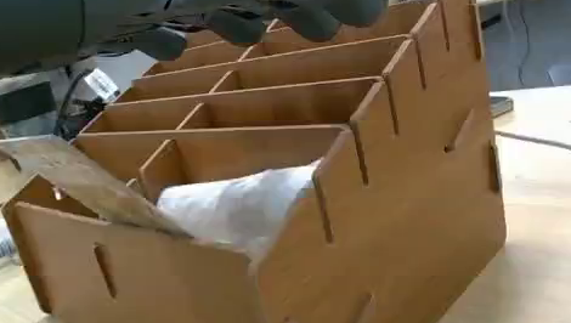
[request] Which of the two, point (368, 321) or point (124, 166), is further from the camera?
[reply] point (124, 166)
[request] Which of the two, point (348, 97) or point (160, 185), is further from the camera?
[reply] point (160, 185)
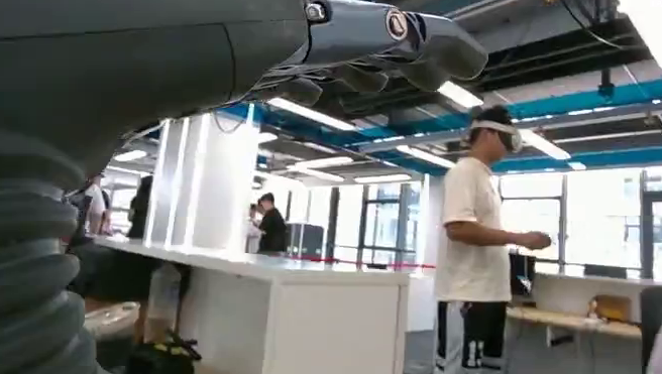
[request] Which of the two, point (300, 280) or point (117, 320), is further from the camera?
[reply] point (117, 320)
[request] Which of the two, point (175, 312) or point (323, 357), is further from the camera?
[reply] point (175, 312)
